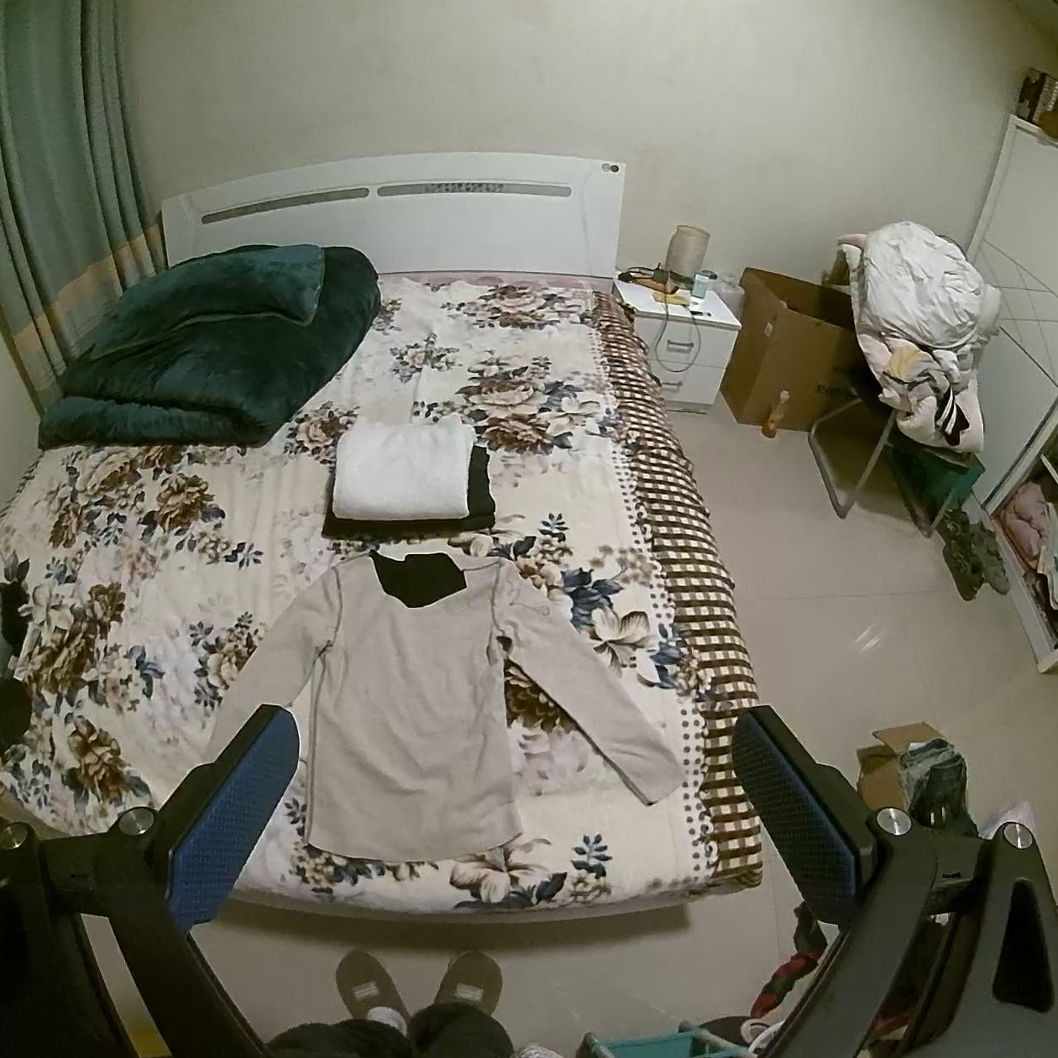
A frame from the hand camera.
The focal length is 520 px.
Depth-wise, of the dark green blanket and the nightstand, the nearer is the dark green blanket.
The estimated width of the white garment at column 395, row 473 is 225 mm.
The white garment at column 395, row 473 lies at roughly 835 mm from the camera.
